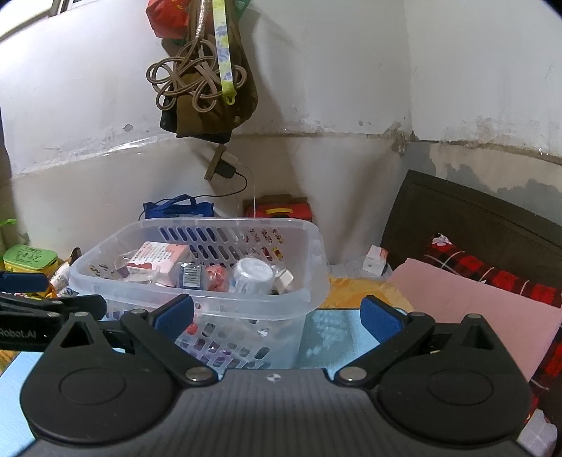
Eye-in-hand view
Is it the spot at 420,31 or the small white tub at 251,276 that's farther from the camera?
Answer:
spot at 420,31
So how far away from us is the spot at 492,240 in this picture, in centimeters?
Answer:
62.9
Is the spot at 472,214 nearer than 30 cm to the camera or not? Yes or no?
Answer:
No
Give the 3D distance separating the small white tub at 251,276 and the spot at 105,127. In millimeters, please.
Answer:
883
